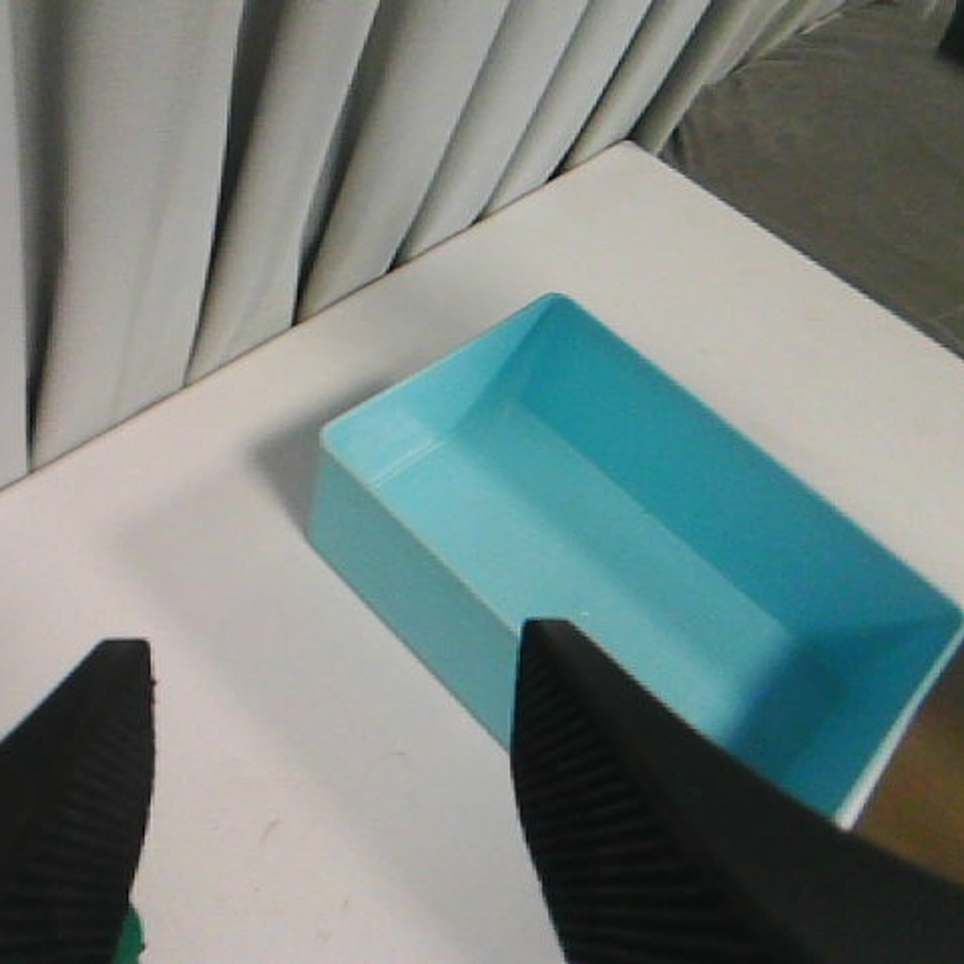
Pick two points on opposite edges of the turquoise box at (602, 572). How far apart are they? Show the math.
True span ≈ 32.7 cm
Opposite edges: (378, 395), (871, 786)
Span in the image = √((871 − 378)² + (786 − 395)²) = 629 px
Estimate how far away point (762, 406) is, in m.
0.812
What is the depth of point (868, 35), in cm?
136.9
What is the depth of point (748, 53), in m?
1.222
